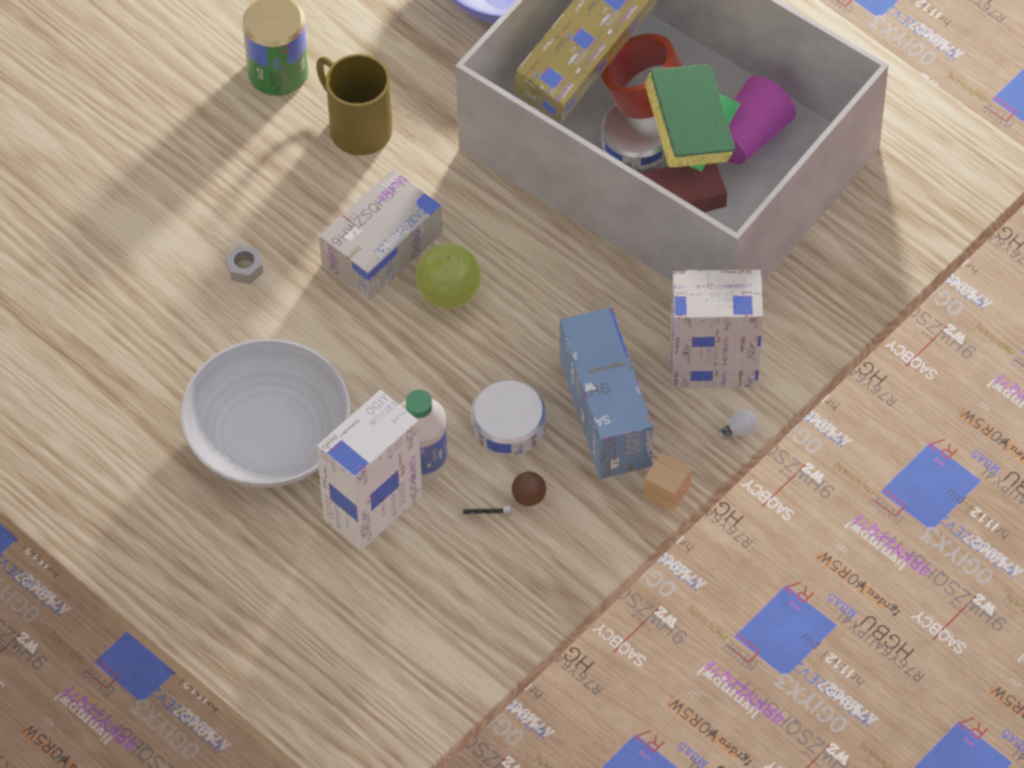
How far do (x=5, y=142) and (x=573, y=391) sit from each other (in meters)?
0.765

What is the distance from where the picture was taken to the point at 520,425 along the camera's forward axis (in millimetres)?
5005

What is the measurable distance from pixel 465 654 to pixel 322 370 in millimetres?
385

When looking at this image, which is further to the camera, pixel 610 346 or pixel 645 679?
pixel 645 679

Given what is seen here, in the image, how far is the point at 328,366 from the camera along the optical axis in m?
5.029

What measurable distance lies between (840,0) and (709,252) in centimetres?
140.4

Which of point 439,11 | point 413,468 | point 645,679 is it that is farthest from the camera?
point 645,679

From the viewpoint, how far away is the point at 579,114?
207.30 inches

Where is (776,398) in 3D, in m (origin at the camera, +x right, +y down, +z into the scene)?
(0.303, 0.017, 5.061)

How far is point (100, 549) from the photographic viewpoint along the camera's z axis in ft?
16.297

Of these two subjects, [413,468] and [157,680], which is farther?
[157,680]

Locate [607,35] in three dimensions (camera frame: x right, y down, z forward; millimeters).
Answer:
(111, -405, 5138)

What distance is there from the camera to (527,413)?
5014mm

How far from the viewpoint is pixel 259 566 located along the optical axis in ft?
16.253

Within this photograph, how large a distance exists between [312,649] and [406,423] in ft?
0.904

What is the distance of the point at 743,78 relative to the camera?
5.290 metres

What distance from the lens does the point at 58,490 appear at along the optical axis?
500.8cm

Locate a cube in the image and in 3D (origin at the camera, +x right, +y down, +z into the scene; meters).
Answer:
(667,481), at (0.175, 0.110, 4.961)

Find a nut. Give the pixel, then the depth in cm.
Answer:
[244,256], 515.9 cm
